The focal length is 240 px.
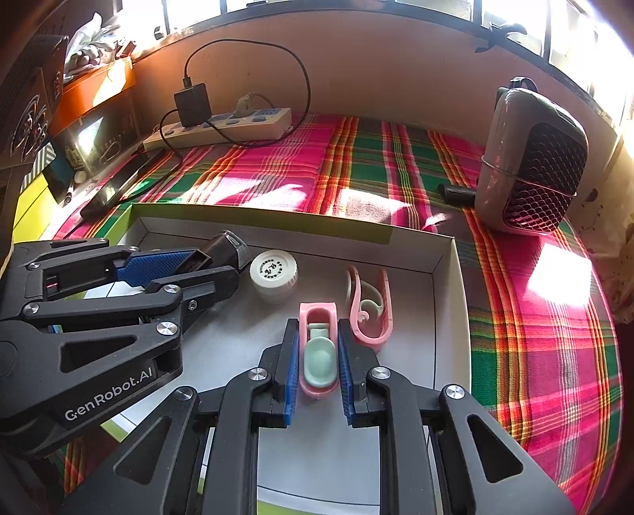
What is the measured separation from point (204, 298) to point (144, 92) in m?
0.565

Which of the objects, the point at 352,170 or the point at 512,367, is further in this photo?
the point at 352,170

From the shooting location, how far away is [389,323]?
11.4 cm

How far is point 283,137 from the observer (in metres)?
0.292

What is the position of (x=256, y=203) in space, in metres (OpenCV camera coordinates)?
(-0.050, -0.054, 0.201)

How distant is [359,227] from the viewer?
0.134m

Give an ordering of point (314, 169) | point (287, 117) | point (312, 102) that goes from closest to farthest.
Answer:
1. point (314, 169)
2. point (287, 117)
3. point (312, 102)

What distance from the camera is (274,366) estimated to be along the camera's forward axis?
0.085 meters

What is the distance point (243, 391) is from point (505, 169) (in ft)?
0.696

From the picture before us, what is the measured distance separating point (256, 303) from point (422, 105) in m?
0.384

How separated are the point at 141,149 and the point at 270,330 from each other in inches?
17.98

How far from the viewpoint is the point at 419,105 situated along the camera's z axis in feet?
0.998

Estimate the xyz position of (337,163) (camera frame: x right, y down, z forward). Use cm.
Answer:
(2.4, -10.9, 24.5)

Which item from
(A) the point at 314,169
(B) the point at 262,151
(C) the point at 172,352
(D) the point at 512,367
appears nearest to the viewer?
(C) the point at 172,352

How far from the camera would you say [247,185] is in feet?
0.723

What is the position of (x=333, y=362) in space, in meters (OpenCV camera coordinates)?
(0.008, 0.041, 0.098)

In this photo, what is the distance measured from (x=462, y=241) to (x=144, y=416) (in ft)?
0.839

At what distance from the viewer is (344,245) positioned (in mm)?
147

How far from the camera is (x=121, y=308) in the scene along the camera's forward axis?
0.206 feet

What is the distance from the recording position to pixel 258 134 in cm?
28.3

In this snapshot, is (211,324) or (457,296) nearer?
(457,296)

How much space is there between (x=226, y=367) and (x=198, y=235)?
0.103 metres

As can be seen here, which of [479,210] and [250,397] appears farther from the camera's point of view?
[479,210]
